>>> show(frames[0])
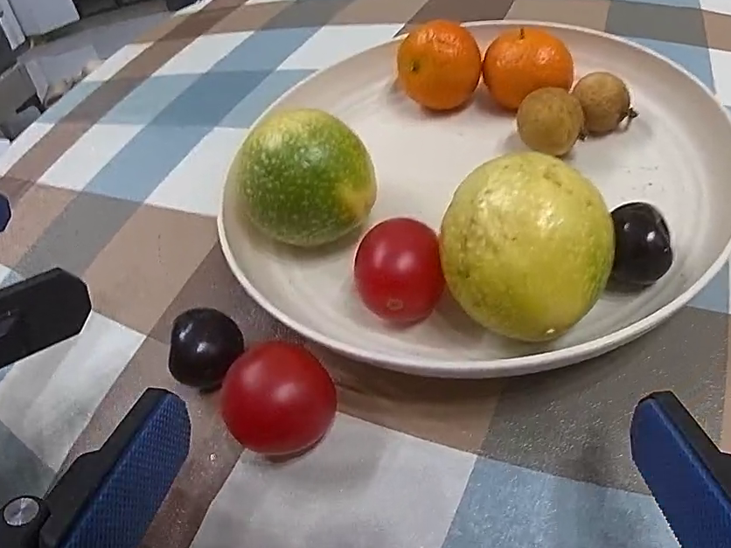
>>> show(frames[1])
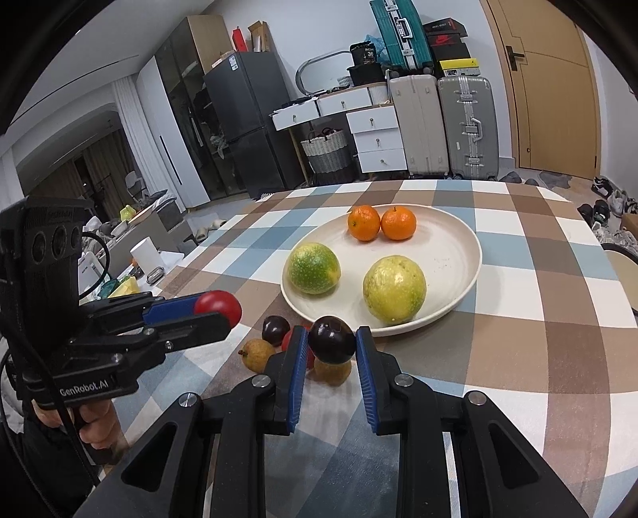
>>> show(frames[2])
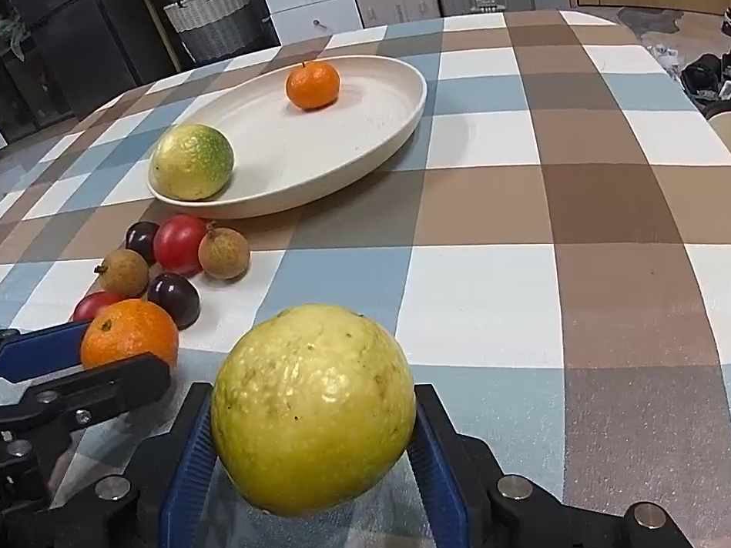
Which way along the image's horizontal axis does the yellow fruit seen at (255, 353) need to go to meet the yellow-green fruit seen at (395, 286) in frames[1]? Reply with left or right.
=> Right.
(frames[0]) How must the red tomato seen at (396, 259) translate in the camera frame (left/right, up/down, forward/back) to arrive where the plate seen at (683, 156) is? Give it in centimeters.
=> Right by 12.5 cm / up by 4.4 cm / forward by 4.5 cm.
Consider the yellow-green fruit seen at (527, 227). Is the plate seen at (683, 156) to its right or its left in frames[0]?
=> Right.
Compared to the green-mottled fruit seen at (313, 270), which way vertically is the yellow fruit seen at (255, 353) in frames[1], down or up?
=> Down.
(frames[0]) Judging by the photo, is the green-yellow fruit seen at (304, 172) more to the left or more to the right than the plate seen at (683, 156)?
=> Left.
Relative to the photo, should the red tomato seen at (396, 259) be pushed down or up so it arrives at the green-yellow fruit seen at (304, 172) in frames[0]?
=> Up.
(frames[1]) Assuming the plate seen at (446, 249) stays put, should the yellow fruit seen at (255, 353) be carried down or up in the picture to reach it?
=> Up.
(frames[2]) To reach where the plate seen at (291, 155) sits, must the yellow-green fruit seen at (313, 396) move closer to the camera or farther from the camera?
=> Farther.
